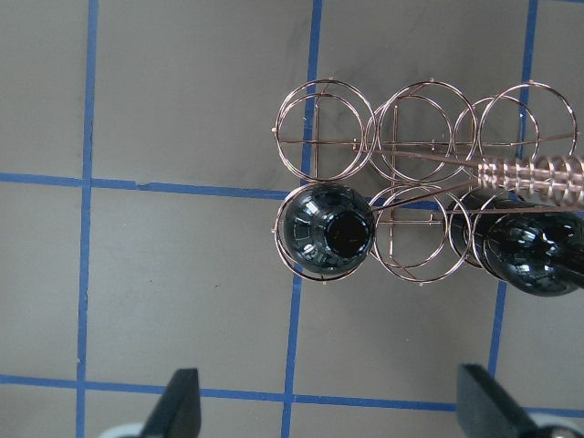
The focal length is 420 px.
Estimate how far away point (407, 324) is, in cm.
49.2
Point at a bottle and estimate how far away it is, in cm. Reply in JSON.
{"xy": [329, 223], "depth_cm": 22.6}
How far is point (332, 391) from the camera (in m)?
0.498
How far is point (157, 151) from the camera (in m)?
0.470
